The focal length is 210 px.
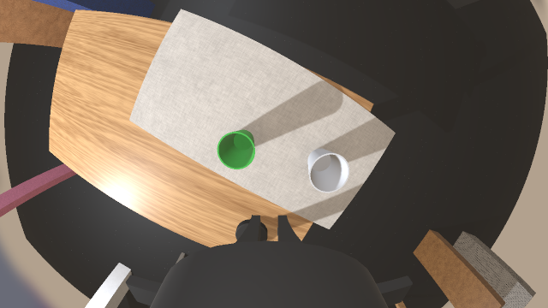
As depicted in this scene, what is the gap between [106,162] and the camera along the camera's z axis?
50.1cm

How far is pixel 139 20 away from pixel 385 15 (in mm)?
1600

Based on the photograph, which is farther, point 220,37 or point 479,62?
point 479,62

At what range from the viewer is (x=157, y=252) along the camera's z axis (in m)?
1.70

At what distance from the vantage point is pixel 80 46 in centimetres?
39.8

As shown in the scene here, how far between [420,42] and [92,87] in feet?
6.70

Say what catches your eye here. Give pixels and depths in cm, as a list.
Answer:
- cup (236, 149): 48.0 cm

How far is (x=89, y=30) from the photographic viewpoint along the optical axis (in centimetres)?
38.7

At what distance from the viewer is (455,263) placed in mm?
1154

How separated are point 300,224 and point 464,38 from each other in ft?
7.52

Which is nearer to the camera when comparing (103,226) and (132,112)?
(132,112)

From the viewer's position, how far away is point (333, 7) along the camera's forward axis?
1161mm

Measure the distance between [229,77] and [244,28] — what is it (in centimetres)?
102.1

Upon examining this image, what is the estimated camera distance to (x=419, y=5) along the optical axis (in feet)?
3.64

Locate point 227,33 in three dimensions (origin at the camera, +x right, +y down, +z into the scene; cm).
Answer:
(-11.0, -28.3, 41.9)

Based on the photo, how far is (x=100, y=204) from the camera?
5.139 ft

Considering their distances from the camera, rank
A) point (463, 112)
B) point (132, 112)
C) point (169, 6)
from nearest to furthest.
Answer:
point (132, 112) < point (169, 6) < point (463, 112)

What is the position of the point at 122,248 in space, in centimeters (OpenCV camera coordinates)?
(-172.1, 107.1, 171.1)
